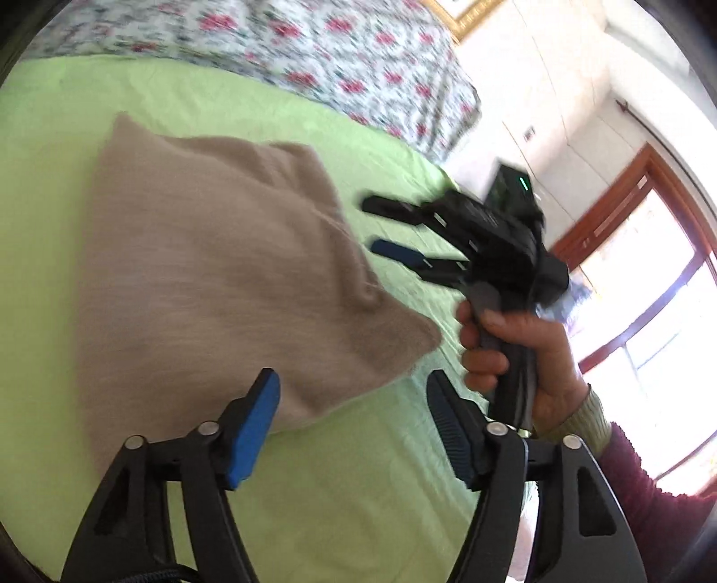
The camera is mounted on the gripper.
Point (x=300, y=450) sits 16.2 cm from the camera.
Of point (x=366, y=233) and point (x=267, y=402), the one with the larger depth is point (x=366, y=233).
The distance from point (x=300, y=450) to point (x=398, y=506) is 8.9 cm.
From the look of it, point (x=263, y=417) is 8.8 cm from the camera.
Between point (x=545, y=294) and point (x=381, y=187), the one lying at greater depth is point (x=381, y=187).
